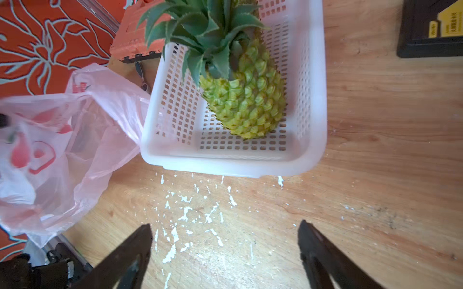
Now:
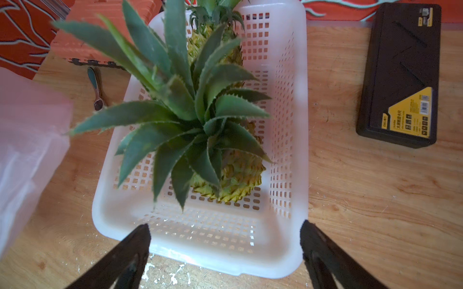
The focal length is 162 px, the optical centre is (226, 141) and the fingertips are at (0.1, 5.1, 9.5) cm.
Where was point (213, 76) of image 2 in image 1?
out of view
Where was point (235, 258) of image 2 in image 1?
[255, 166]
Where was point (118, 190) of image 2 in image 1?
[160, 136]
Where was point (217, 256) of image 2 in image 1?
[240, 164]
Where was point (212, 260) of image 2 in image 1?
[236, 168]
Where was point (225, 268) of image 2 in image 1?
[247, 174]
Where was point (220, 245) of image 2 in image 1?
[243, 160]
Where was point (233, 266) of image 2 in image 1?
[254, 170]
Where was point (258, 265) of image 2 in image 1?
[276, 167]
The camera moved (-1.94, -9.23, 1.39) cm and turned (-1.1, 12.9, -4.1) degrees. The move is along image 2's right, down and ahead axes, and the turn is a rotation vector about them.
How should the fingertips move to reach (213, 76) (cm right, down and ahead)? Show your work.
Same point in image 1: out of view, so can't triangulate
Depth by eye ≈ 11.5 cm
Right of the camera ≈ -0.9 cm
Down from the camera ≈ -4.3 cm
From the fingertips = (right, down, depth) - fingertips = (-0.9, -4.3, 11.5) - (0.1, 5.1, 9.5) = (-1.0, -9.4, 2.0) cm
Between the fingers? no
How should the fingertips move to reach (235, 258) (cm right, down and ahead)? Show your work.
Same point in image 1: (255, 166)
Lens distortion: small
Without the rotation = (255, 166) rotated by (1.1, -12.9, 4.1) degrees = (217, 163)
Disparity in y = 163 - 258 = -95 px
Pixels from centre = 163 - 141 = 22 px
Depth = (focal length * move down - pixels from centre * move ahead) / disparity = (162 * (-9.23) - 22 * 1.39) / (-95) = (-1495.26 - 30.58) / (-95) = -1525.84 / (-95) = 16.1 cm
Right of the camera ≈ 0.9 cm
Down from the camera ≈ 10.9 cm
From the fingertips = (right, down, depth) - fingertips = (0.9, 10.9, 16.1) - (0.1, 5.1, 9.5) = (0.8, 5.8, 6.6) cm
Between the fingers? no
